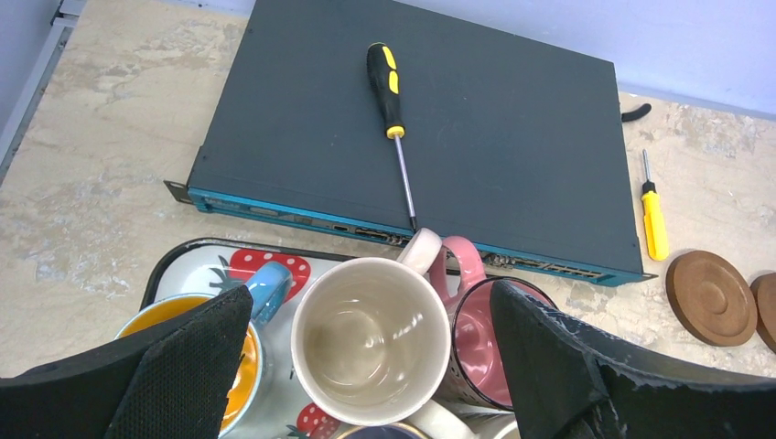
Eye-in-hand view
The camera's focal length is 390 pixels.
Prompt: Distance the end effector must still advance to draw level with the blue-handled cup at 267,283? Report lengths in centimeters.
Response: Approximately 6.5cm.

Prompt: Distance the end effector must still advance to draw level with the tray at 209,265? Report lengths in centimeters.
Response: Approximately 12.4cm.

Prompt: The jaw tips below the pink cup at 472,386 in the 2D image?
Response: No.

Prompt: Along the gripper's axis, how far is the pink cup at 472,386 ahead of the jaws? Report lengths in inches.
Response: 0.2in or so.

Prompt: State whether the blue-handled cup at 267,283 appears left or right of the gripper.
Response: My answer: left.

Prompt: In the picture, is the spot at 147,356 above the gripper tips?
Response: No.

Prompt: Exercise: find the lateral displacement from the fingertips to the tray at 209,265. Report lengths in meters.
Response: 0.155m left, approximately.

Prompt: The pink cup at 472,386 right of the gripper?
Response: Yes

